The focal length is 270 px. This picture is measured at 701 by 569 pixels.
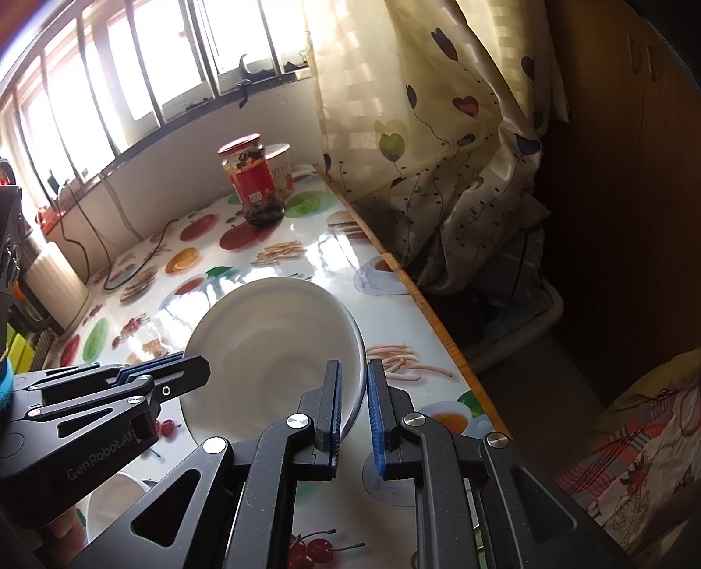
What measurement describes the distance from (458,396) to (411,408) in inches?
4.01

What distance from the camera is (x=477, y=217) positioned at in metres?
0.394

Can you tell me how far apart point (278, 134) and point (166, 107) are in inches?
11.41

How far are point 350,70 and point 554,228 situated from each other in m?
0.678

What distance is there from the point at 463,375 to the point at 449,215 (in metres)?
0.324

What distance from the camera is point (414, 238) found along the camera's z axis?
1.508ft

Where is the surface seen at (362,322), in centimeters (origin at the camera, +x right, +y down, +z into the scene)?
(1.1, 2.1, 22.9)

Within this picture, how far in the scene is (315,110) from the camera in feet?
1.593

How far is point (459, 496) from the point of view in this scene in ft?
0.151

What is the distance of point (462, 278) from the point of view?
1.514 feet

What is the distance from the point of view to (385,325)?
221mm

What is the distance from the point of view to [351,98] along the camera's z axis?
0.365m

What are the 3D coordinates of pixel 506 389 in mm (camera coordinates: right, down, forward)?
(501, 296, 725)

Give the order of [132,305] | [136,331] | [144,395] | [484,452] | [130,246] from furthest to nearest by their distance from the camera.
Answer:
[130,246]
[132,305]
[136,331]
[144,395]
[484,452]

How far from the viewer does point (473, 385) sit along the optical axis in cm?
17.3

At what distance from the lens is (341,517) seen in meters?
0.128

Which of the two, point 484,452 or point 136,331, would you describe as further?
point 136,331

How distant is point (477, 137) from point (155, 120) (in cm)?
67.8

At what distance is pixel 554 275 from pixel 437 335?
2.341ft

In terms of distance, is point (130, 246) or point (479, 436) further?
point (130, 246)

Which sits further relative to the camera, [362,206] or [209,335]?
[362,206]

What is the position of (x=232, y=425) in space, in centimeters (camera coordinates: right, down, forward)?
(-6.9, 7.5, 13.5)

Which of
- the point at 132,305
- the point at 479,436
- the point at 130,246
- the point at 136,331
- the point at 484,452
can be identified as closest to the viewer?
the point at 484,452
